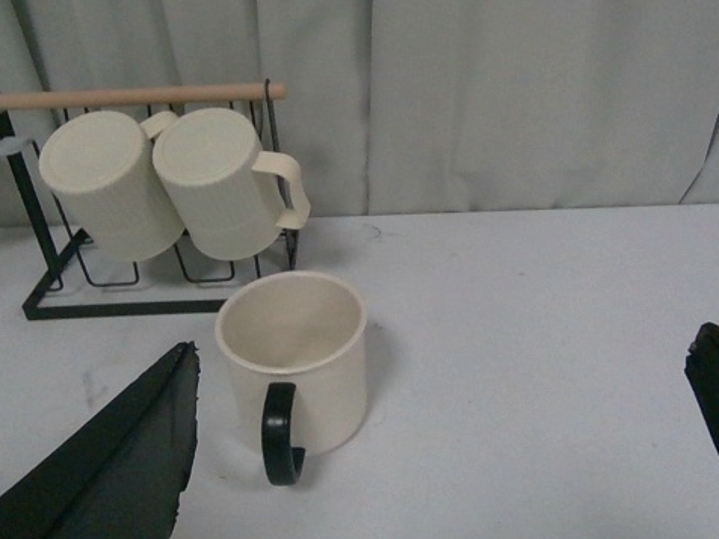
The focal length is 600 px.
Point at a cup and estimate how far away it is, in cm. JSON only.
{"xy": [290, 328], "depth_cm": 43.6}
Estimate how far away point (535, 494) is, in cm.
36.2
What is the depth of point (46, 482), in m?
0.068
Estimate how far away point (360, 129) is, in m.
0.573
